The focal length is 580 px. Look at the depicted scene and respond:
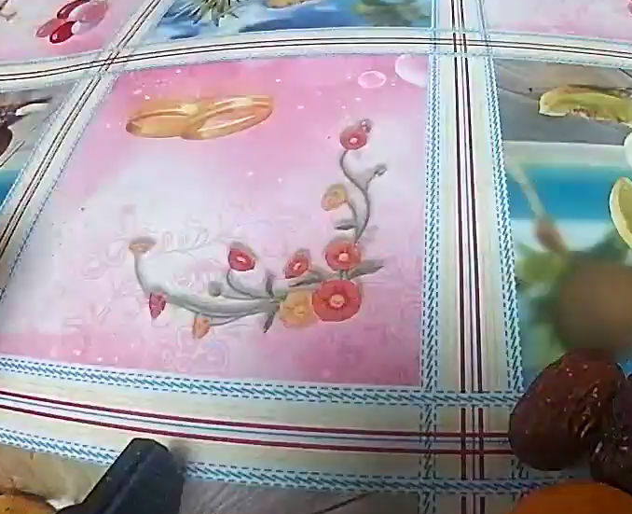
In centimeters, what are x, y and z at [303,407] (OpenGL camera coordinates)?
(-0.3, -3.3, -12.4)

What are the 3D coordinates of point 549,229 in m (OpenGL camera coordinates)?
(0.062, 0.008, -0.145)

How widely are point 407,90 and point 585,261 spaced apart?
86 mm

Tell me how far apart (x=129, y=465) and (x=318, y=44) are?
0.551ft

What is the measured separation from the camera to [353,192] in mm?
162

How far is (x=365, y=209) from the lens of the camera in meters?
0.157

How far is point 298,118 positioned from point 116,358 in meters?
0.096

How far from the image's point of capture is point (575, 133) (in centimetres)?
16.6

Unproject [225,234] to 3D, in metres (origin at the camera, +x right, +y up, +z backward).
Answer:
(-0.025, 0.006, -0.158)

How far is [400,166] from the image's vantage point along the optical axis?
0.166 metres

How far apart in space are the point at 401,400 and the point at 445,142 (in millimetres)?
85

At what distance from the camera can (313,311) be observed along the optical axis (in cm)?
13.9

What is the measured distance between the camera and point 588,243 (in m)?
0.140

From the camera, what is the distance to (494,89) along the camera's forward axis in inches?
7.23

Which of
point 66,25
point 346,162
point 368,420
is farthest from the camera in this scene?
point 66,25

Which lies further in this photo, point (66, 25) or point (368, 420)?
point (66, 25)

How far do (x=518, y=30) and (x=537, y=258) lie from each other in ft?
0.383

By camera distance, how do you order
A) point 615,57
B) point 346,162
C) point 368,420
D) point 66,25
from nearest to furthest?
1. point 368,420
2. point 346,162
3. point 615,57
4. point 66,25

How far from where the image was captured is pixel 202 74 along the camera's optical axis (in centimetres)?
21.1

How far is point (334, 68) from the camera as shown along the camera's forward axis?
20.1 centimetres

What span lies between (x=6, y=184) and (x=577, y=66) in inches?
8.45

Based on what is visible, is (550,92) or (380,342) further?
(550,92)

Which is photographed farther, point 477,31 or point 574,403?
point 477,31
